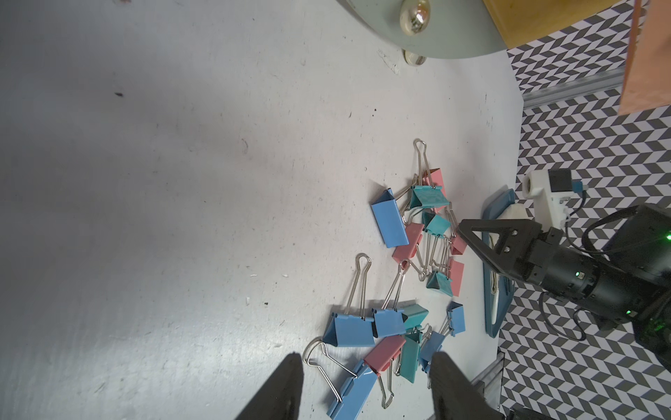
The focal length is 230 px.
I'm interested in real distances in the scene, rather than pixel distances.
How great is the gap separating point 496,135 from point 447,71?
0.277m

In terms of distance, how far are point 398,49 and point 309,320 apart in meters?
0.276

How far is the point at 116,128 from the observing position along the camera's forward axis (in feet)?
0.359

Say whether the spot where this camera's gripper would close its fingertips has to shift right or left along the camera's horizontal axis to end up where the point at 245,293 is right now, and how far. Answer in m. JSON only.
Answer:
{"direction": "left", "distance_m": 0.072}

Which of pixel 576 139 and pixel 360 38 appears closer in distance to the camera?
pixel 360 38

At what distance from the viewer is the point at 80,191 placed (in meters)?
0.103

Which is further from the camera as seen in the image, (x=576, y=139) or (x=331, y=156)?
(x=576, y=139)

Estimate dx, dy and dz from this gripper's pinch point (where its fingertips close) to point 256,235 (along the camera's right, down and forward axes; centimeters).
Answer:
(-6.6, -4.3, 6.4)

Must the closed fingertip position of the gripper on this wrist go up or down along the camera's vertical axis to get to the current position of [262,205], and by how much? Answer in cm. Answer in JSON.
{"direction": "up", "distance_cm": 6.2}

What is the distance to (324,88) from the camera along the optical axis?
0.627ft

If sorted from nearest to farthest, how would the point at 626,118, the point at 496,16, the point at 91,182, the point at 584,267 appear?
the point at 91,182
the point at 496,16
the point at 584,267
the point at 626,118

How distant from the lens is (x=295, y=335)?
0.608 feet

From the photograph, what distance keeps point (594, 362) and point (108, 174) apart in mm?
927

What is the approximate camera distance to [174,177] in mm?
125

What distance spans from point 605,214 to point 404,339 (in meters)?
0.688

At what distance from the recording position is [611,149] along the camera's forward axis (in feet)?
1.991

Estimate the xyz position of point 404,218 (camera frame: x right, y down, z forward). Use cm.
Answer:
(6.1, -0.6, 28.4)

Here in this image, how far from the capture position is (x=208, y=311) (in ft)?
0.462

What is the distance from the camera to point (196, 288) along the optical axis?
0.136 metres

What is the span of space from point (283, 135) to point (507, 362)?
86.2 cm

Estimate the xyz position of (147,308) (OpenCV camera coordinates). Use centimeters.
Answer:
(-10.7, 4.1, 12.1)

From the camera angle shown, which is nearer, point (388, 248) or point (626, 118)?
point (388, 248)

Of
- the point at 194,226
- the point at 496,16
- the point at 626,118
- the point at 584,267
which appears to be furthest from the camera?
the point at 626,118

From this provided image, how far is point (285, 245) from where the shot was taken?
0.573 ft

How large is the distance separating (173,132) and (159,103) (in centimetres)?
1.4

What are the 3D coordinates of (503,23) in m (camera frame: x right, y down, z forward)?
(0.114, -0.145, 0.181)

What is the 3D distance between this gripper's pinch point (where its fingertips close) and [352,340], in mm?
126
